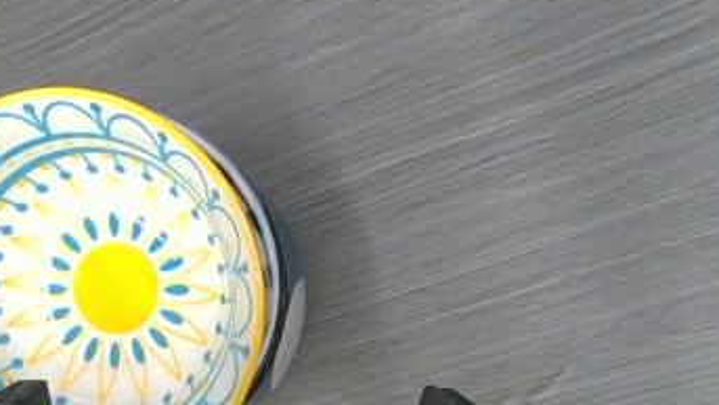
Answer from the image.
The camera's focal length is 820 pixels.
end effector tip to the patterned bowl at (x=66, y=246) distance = 15.0 centimetres
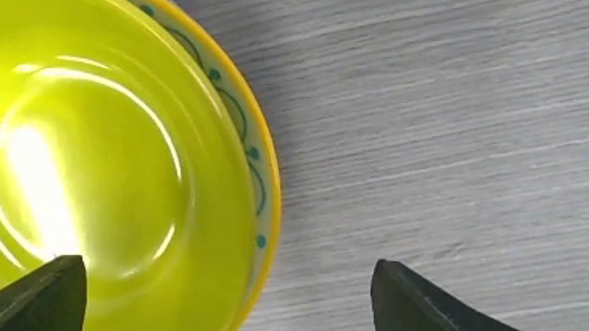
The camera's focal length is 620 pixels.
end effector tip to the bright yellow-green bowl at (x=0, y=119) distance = 8.4 centimetres
